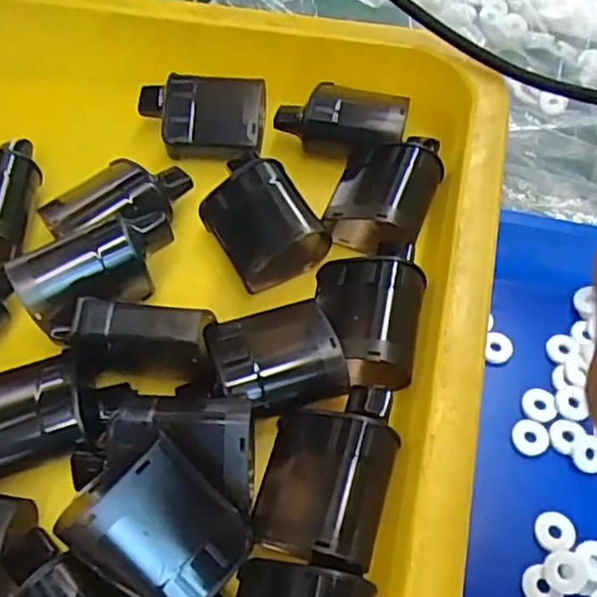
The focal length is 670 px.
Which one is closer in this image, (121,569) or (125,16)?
(121,569)

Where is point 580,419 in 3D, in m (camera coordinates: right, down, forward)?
(0.108, 0.046, 0.253)

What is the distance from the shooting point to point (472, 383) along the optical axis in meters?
0.199

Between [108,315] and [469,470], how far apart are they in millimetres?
117

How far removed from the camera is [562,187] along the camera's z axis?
1.027 feet

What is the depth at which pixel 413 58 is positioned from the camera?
28.5 cm

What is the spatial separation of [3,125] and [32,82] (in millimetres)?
26

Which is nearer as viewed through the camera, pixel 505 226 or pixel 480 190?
pixel 480 190

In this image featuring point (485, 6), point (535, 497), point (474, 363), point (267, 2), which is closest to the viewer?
point (474, 363)

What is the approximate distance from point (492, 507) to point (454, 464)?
0.065 metres

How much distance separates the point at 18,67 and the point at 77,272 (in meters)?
0.155

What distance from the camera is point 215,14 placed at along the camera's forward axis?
11.75 inches

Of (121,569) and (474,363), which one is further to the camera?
(474,363)

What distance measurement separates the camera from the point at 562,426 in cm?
25.2

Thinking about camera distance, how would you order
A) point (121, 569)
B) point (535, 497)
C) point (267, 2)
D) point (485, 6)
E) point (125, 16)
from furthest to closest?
point (485, 6), point (267, 2), point (125, 16), point (535, 497), point (121, 569)

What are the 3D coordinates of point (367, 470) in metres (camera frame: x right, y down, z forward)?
(0.021, 0.051, 0.198)

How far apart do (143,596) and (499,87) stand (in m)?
0.222

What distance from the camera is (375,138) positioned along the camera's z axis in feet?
0.913

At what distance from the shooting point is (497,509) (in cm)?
23.8

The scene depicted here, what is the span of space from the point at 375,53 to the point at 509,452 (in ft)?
0.574

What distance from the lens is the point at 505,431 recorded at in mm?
254

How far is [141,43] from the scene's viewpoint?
12.20 inches

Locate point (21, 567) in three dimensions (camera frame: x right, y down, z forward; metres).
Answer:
(-0.079, 0.076, 0.189)
